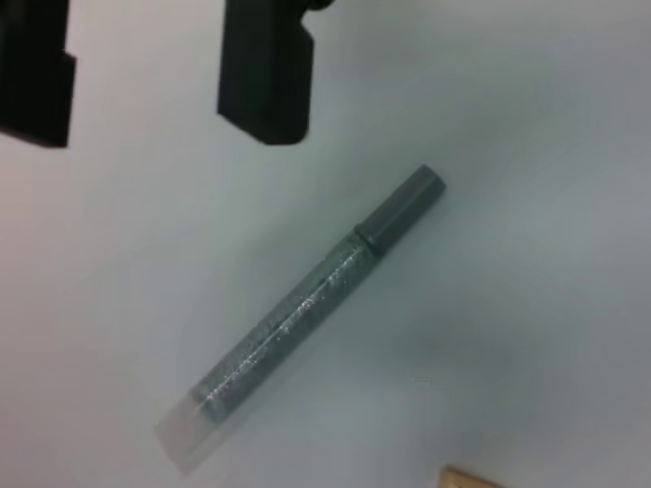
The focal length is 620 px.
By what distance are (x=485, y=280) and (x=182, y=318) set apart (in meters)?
0.11

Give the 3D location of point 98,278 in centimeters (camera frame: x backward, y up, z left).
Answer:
(-23.3, -1.2, 8.2)

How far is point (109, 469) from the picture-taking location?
0.723 ft

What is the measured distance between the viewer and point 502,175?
210 mm

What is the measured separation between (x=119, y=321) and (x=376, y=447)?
103 millimetres

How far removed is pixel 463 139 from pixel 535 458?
106 mm

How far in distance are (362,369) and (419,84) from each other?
0.10 m

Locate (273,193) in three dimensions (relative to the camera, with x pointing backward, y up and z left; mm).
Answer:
(-225, 19, 17)

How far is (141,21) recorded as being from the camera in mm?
247

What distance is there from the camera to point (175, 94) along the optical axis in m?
0.24

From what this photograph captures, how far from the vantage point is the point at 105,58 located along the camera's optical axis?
0.812 feet

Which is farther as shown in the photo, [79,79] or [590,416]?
[79,79]

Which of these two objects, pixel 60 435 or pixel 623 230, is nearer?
pixel 623 230

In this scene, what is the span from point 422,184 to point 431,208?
0.039 ft

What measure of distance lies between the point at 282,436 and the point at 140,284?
0.08m

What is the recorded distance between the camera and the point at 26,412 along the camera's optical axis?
230 mm

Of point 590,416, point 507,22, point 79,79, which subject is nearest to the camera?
point 590,416

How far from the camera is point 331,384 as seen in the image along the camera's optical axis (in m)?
0.21

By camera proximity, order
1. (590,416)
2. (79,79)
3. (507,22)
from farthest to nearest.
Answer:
(79,79), (507,22), (590,416)

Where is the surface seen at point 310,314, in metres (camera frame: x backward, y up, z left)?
(-0.206, -0.023, 0.003)

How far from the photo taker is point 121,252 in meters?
0.23

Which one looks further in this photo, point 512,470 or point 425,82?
point 425,82

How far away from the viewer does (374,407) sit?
0.21 m
